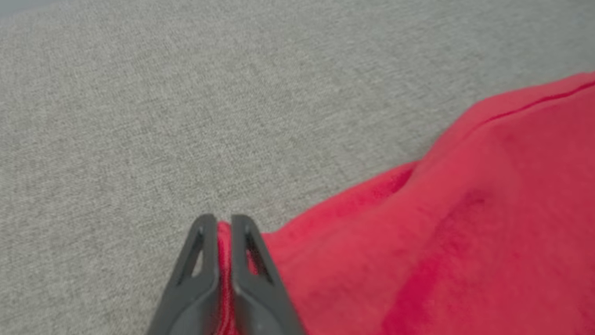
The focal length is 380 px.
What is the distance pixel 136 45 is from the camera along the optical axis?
0.184 m

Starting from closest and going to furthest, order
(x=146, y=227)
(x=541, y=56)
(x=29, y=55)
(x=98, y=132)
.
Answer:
(x=146, y=227), (x=98, y=132), (x=29, y=55), (x=541, y=56)

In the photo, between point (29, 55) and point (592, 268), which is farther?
point (29, 55)

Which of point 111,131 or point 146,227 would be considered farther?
point 111,131

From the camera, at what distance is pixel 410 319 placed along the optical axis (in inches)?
4.30

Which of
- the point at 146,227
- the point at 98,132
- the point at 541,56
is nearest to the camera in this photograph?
the point at 146,227

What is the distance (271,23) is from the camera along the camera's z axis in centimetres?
20.0

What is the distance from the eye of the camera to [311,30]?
0.197 m

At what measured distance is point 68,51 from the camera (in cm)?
18.0

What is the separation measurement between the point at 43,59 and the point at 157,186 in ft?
0.347

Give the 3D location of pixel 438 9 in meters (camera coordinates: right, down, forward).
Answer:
(0.072, -0.082, 0.217)

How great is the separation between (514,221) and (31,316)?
0.504 feet

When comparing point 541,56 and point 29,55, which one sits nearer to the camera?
point 29,55

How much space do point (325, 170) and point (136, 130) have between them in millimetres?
76

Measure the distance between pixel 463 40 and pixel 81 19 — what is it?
19.8 cm

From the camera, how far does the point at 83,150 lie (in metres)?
0.139

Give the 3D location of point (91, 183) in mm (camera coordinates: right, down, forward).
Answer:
(-74, 5, 130)

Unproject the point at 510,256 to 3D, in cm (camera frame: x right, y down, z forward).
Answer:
(6.5, 2.8, 12.6)

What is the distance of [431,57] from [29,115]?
0.593 feet

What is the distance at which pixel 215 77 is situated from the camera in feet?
0.559

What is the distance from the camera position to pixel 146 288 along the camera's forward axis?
108 mm

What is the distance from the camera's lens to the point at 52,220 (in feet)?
0.390

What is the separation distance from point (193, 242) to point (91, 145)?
0.260ft
